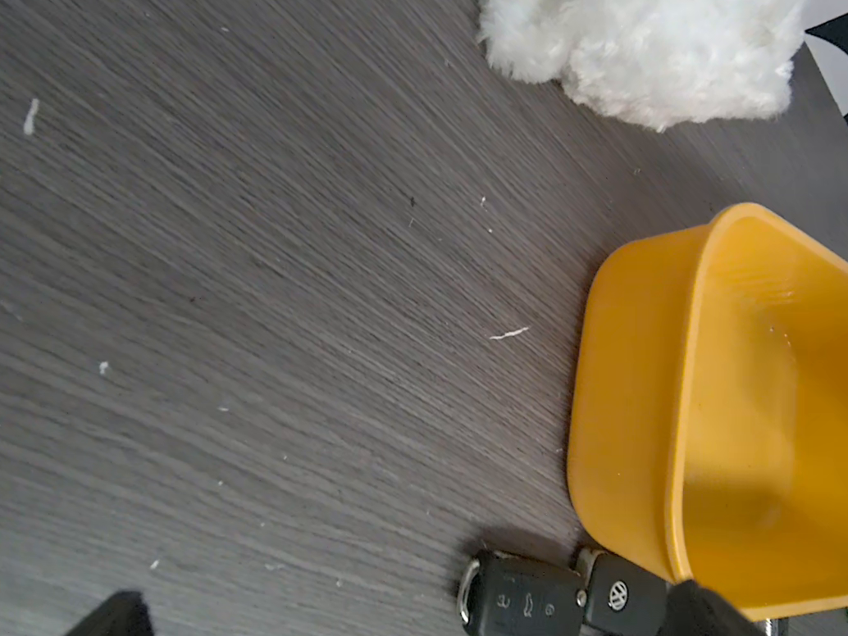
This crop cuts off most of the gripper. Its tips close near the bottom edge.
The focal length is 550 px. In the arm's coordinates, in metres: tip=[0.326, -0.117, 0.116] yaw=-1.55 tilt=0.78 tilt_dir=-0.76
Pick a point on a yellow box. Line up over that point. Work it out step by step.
Yellow box: pixel (740, 386)
Going straight down, the gripper lands at: (222, 495)
Gap right in the picture ≈ 0.313 m
Gap up in the picture ≈ 0.023 m
Picture right, in the arm's axes = (cos(yaw), sin(yaw)) = (cos(-1.55), sin(-1.55)) = (0.021, -1.000)
Picture up, in the arm's axes = (-sin(yaw), cos(yaw)) = (1.000, 0.021)
Move = gap right × picture right + gap up × picture up = 0.313 × (0.021, -1.000) + 0.023 × (1.000, 0.021) = (0.030, -0.313) m
Goal = tip + move = (0.326, -0.117) + (0.030, -0.313) = (0.356, -0.430) m
Length of the move = √(0.030² + (-0.313)²) = 0.314 m
Lined up already (within 0.02 m)? 0.314 ≥ 0.02, so no
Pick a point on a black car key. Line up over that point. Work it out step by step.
Black car key: pixel (522, 598)
Going straight down, the gripper lands at: (222, 495)
Gap right in the picture ≈ 0.118 m
Gap up in the picture ≈ -0.052 m
Picture right, in the arm's axes = (cos(yaw), sin(yaw)) = (cos(-1.55), sin(-1.55)) = (0.021, -1.000)
Picture up, in the arm's axes = (-sin(yaw), cos(yaw)) = (1.000, 0.021)
Move = gap right × picture right + gap up × picture up = 0.118 × (0.021, -1.000) + (-0.052) × (1.000, 0.021) = (-0.050, -0.119) m
Goal = tip + move = (0.326, -0.117) + (-0.050, -0.119) = (0.276, -0.236) m
Length of the move = √((-0.050)² + (-0.119)²) = 0.129 m
Lined up already (within 0.02 m)? 0.129 ≥ 0.02, so no
